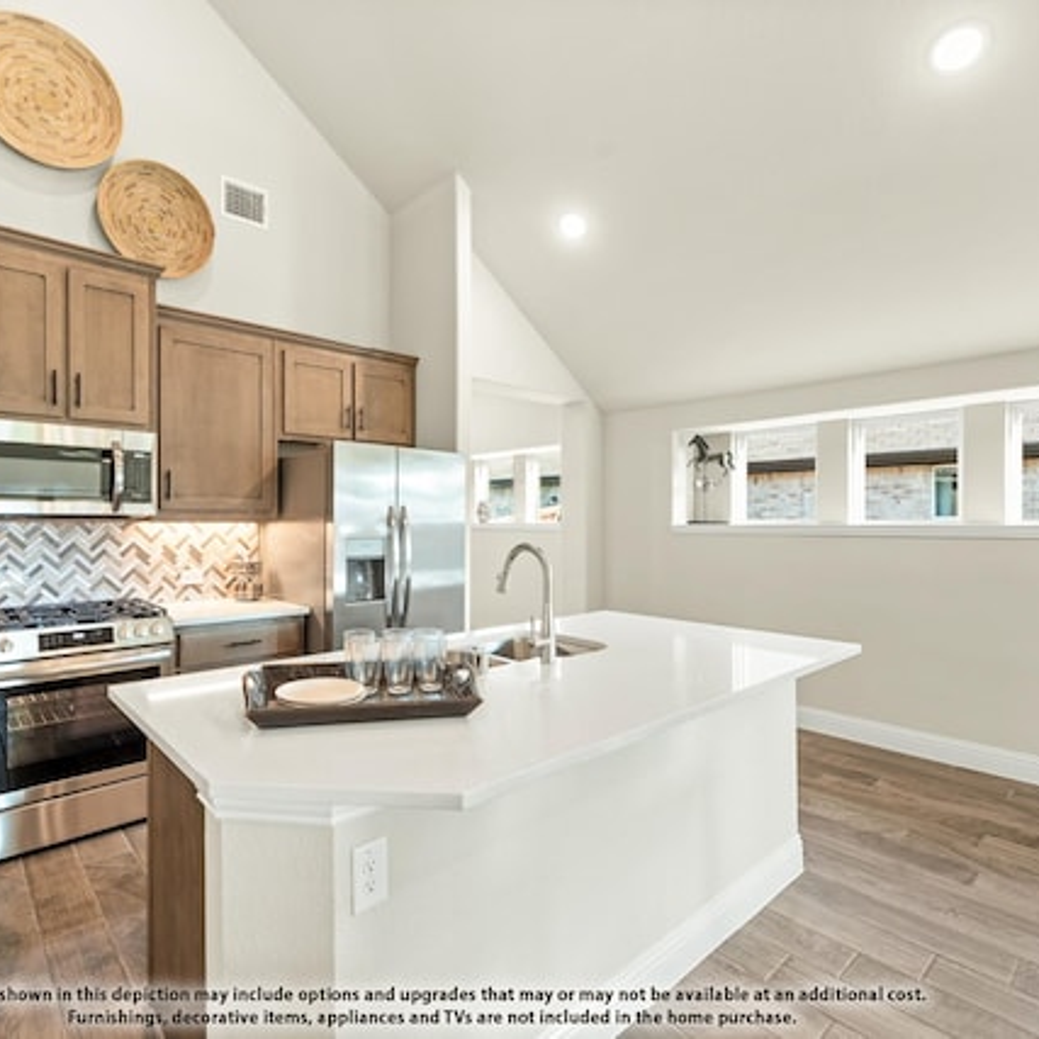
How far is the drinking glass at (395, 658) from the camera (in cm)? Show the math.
Edge pixels: (396, 629), (396, 695)
Physical span ≈ 15.7 cm
Span in the image = 695 − 629 = 66 px
Focal length ≈ 670 px
Distance from the camera = focal length × physical span ÷ span in the image = 670 × 15.7 ÷ 66 = 159.4 cm
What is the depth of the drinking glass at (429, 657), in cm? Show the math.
Edge pixels: (429, 629), (429, 693)
Physical span ≈ 15.5 cm
Span in the image = 693 − 629 = 64 px
Distance from the camera = focal length × physical span ÷ span in the image = 670 × 15.5 ÷ 64 = 162.3 cm
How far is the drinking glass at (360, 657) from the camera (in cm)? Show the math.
Edge pixels: (368, 629), (368, 694)
Physical span ≈ 15.5 cm
Span in the image = 694 − 629 = 65 px
Distance from the camera = focal length × physical span ÷ span in the image = 670 × 15.5 ÷ 65 = 159.8 cm
